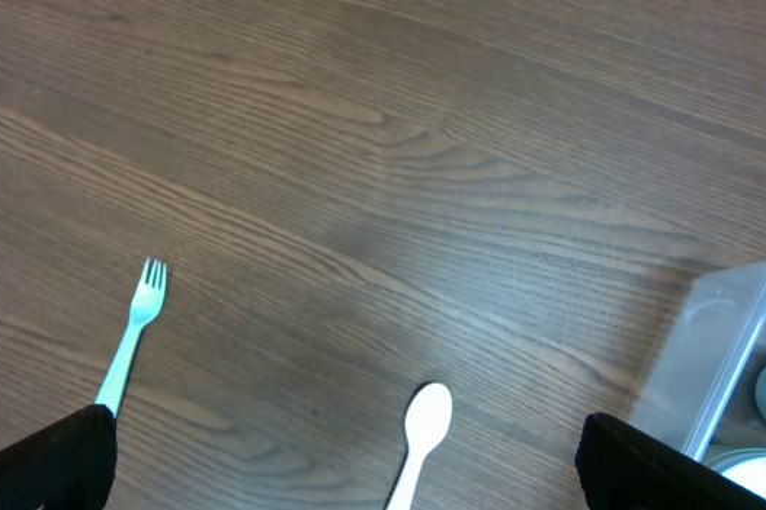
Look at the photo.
Prompt: Gripper needs to go left or right to reach the fork located at (151, 285)? Tell me briefly.
Response: The fork located at (151, 285)? left.

Prompt: Left or right: where is the spoon located at (429, 413) relative to the jaws? Tell me briefly.
Response: The answer is right.

